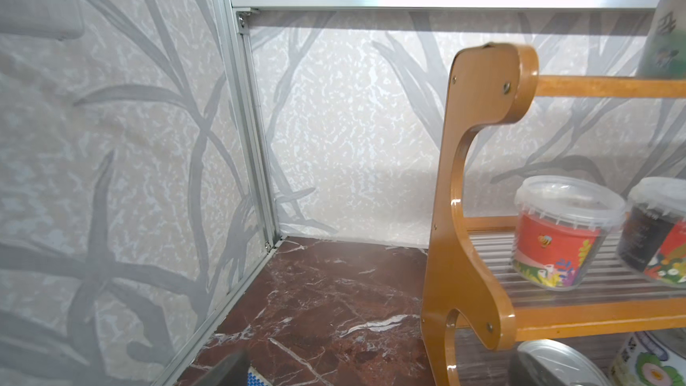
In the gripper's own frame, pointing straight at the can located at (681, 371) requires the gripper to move down.
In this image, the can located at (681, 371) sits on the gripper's right.
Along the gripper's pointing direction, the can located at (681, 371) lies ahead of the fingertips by 8 cm.
